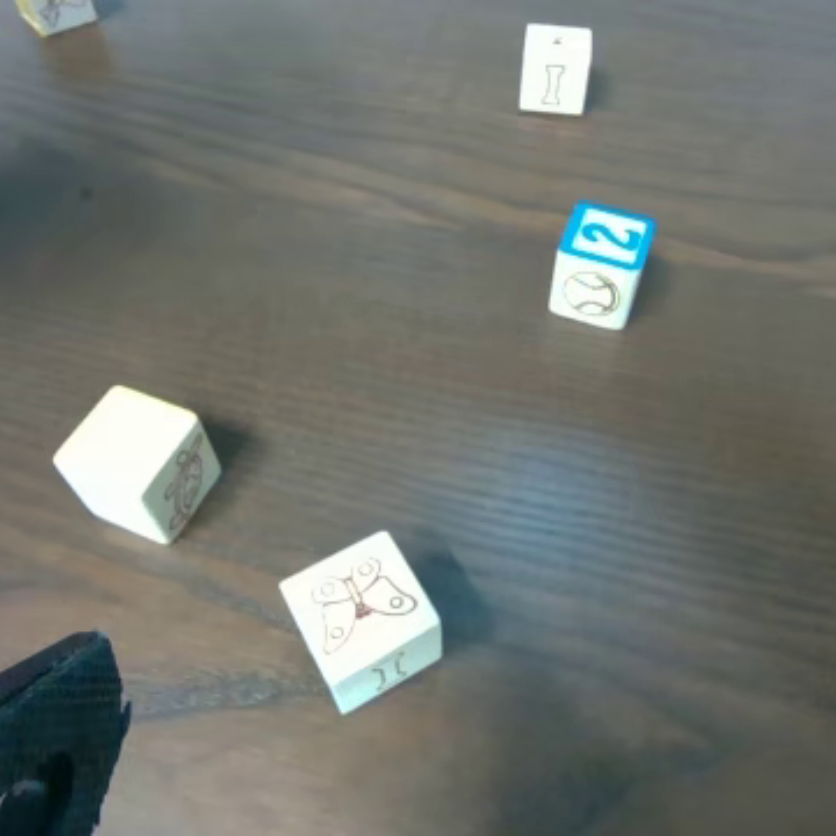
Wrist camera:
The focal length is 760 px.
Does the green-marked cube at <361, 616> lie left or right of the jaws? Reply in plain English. From what I can see, left.
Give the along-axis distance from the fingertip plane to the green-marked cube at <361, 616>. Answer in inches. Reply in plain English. Approx. 2.9 inches.
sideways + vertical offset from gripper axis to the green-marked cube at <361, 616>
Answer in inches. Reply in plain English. It's 1.1 inches left and 1.9 inches down.
